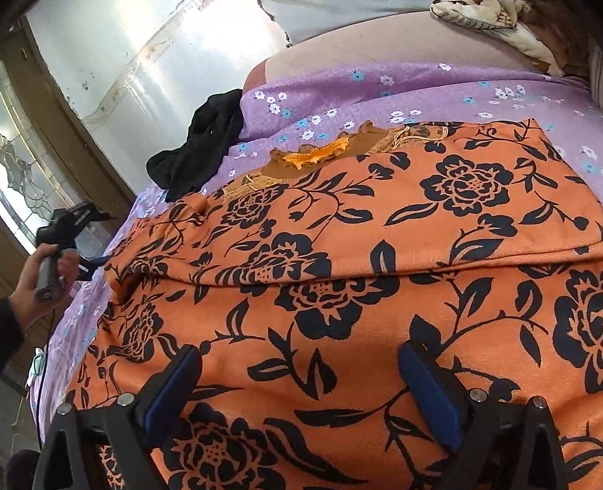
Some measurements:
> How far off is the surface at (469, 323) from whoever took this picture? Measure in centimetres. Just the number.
9
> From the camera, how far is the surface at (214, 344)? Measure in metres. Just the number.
0.14
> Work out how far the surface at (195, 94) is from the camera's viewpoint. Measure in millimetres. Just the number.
760
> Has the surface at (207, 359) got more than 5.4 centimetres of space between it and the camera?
Yes.
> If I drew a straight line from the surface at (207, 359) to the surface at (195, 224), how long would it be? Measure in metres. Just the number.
0.19
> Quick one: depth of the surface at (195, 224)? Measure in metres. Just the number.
0.28
